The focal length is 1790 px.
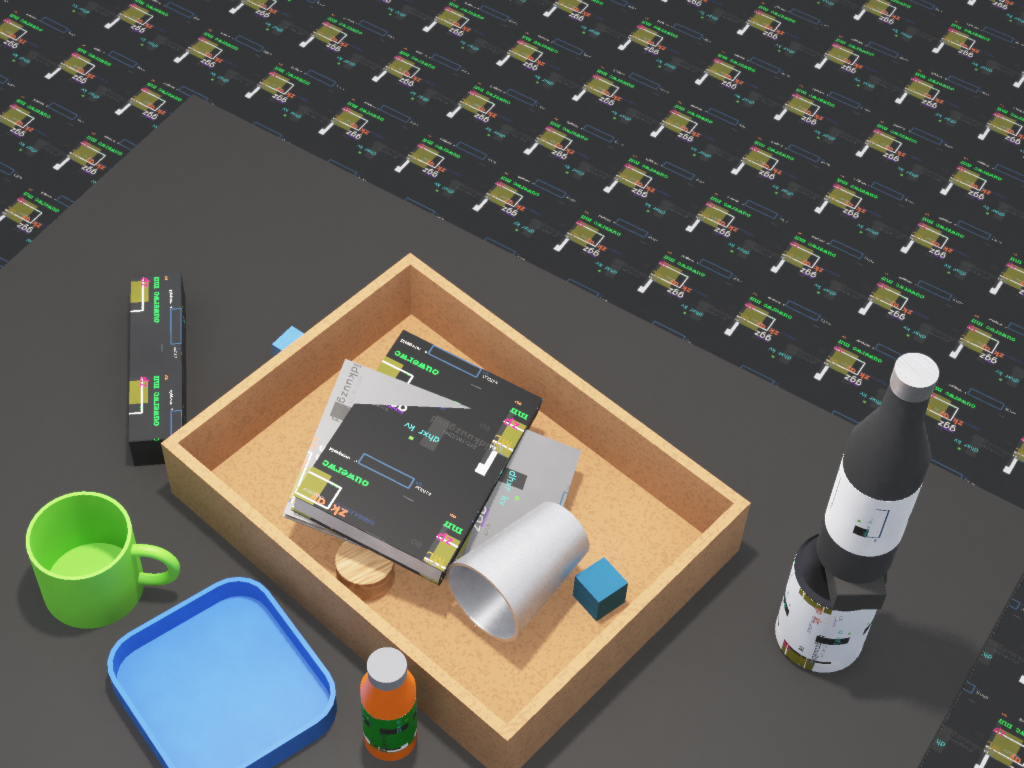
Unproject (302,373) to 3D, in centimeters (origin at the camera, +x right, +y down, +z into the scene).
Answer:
(-18.9, -0.9, 160.8)

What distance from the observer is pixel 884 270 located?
9.769 feet

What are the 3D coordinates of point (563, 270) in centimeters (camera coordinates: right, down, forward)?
(8.5, -18.8, 295.6)

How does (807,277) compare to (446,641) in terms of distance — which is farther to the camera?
(807,277)

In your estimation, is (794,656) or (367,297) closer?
(794,656)

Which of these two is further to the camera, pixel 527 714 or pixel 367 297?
pixel 367 297

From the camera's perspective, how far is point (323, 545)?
1.54 metres

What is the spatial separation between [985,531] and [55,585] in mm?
798

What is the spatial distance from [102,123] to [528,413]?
1795 mm

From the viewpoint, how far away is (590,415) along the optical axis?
5.170ft

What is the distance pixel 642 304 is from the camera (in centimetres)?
291.6

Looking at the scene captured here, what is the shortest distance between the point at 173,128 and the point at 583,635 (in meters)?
0.72

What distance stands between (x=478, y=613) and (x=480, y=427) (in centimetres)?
16.4

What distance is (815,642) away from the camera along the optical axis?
4.738ft

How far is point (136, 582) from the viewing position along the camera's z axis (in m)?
1.49

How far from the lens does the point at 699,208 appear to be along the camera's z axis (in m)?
3.05

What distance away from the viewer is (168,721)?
1436 mm
